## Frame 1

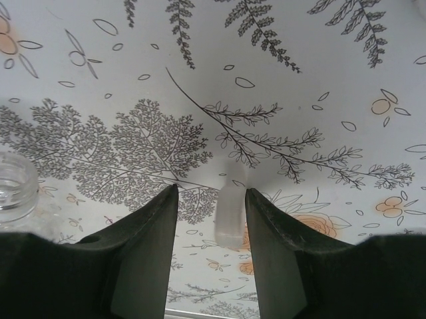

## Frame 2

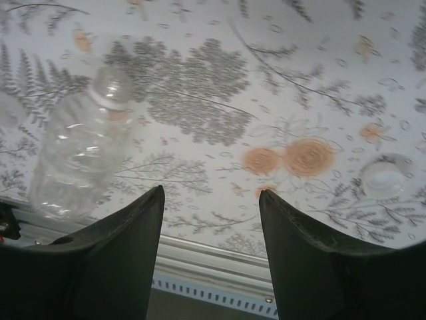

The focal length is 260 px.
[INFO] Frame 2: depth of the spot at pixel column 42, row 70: 235mm
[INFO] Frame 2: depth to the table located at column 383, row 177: 215mm
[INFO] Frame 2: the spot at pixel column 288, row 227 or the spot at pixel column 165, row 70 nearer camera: The spot at pixel column 288, row 227
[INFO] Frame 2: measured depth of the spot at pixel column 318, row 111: 205mm
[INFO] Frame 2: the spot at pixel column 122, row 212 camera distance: 101mm
